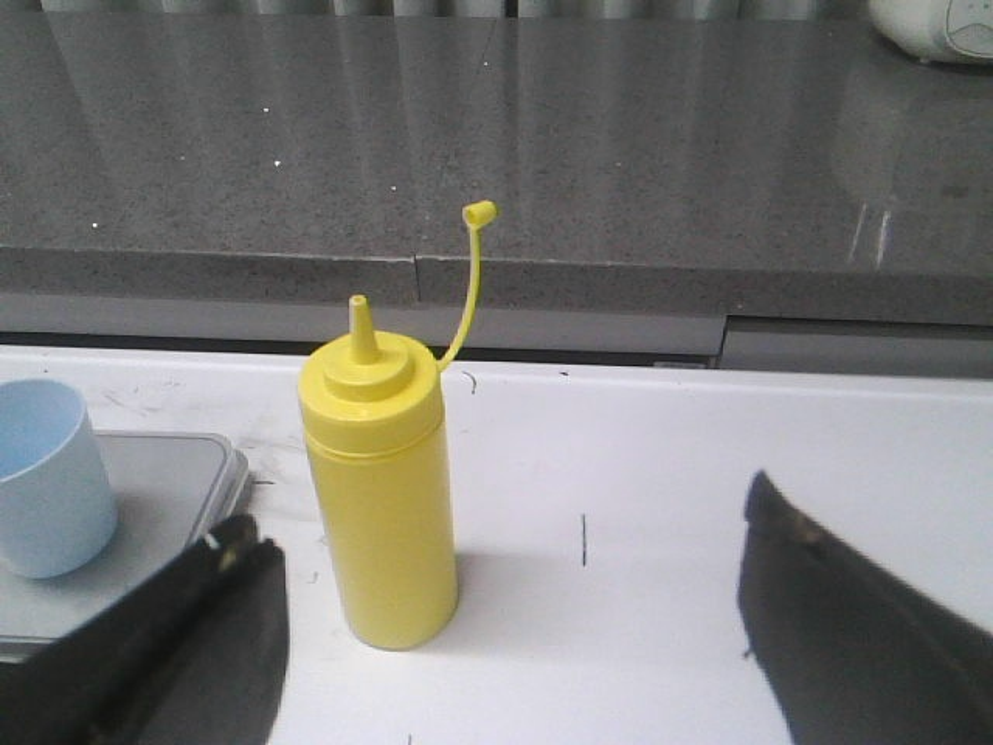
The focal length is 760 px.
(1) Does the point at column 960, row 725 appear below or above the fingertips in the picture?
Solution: Below.
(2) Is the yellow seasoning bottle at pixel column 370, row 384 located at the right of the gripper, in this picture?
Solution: No.
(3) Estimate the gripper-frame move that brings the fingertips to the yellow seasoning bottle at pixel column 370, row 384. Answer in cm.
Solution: left by 5.3, down by 4.8 and forward by 18.4
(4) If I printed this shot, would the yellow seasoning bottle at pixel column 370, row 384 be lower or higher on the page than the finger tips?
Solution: Higher.
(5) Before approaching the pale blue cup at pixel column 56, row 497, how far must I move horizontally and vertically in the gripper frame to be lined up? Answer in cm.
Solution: left by 20.5 and down by 11.5
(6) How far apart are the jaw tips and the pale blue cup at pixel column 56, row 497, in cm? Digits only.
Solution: 31.5
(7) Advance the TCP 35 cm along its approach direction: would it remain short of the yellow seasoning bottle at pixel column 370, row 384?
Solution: No.
